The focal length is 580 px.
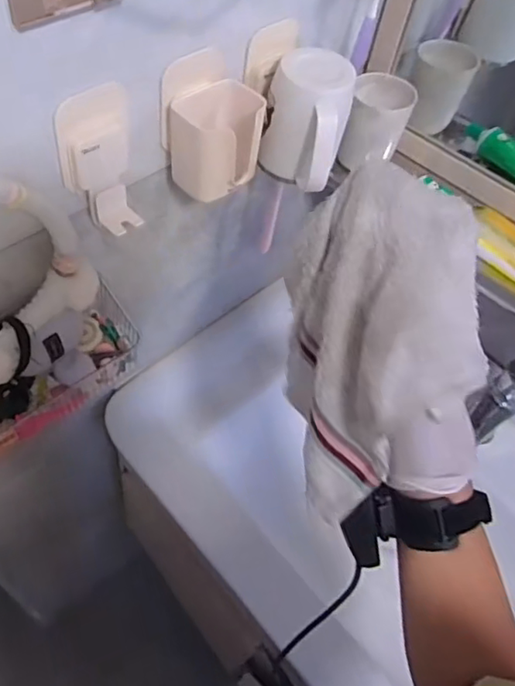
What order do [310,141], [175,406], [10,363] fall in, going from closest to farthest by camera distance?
[10,363] < [310,141] < [175,406]

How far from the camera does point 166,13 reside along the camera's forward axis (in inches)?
16.82

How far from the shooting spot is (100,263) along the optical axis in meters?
0.565

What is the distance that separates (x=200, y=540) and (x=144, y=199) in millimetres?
410

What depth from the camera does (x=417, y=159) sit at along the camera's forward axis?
27.39 inches

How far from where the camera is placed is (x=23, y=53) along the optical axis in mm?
367

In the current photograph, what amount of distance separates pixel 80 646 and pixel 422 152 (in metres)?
1.458

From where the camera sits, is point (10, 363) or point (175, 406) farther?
point (175, 406)

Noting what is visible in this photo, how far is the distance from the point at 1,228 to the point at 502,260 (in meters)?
0.499

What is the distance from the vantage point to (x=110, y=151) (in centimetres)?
46.5

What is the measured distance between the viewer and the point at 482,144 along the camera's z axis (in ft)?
2.358

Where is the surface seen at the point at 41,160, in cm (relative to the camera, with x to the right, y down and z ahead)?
(-17.3, -14.6, 43.3)

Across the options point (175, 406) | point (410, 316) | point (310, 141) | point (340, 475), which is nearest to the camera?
point (410, 316)

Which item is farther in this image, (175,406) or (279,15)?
(175,406)

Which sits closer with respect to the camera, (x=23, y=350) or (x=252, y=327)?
(x=23, y=350)

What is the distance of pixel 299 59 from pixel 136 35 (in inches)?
6.32

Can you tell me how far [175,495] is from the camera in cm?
72.9

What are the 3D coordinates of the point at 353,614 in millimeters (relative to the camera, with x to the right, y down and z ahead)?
(104, 305, 711)

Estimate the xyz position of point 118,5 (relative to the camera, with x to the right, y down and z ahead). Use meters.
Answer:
(-0.101, -0.248, 0.392)

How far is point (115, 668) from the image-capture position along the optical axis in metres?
1.510

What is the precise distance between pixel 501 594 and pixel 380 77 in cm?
52.0

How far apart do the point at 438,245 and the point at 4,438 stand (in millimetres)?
387

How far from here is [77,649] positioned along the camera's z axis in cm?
151.9
